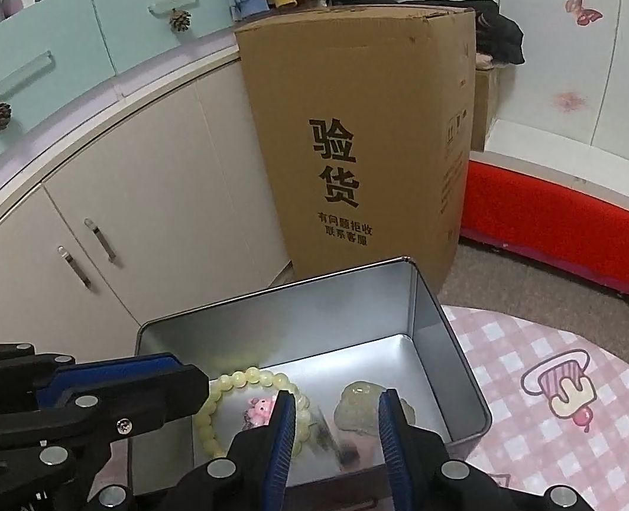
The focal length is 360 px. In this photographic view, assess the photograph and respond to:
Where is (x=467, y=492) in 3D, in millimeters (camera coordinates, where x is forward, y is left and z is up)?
(60, -32, -49)

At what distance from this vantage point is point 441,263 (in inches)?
39.16

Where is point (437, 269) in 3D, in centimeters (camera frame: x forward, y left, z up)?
(97.1, -33.9, -3.4)

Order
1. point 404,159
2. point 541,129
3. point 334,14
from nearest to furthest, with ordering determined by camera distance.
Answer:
point 334,14
point 404,159
point 541,129

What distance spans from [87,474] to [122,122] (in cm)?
67.5

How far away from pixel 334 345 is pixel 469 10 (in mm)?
810

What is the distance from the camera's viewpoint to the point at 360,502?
14.8 centimetres

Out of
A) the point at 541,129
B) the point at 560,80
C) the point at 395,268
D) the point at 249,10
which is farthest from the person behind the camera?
the point at 541,129

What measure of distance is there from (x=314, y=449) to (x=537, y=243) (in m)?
1.090

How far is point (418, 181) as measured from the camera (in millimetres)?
724

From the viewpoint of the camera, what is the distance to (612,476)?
12.1 cm

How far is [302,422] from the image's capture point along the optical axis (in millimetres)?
181

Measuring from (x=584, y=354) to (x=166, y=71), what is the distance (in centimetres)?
89.3

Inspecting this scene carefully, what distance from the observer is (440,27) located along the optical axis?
51.1cm

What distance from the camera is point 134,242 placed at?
0.679m

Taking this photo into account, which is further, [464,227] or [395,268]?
[464,227]

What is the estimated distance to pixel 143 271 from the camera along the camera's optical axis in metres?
0.714

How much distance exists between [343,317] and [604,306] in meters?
1.215

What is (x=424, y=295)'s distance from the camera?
16.3 centimetres

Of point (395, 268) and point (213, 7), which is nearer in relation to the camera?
point (395, 268)

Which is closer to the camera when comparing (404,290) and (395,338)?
(404,290)

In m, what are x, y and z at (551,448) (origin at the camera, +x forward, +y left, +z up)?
(0.146, -0.128, -0.100)

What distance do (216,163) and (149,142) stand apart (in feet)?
0.630
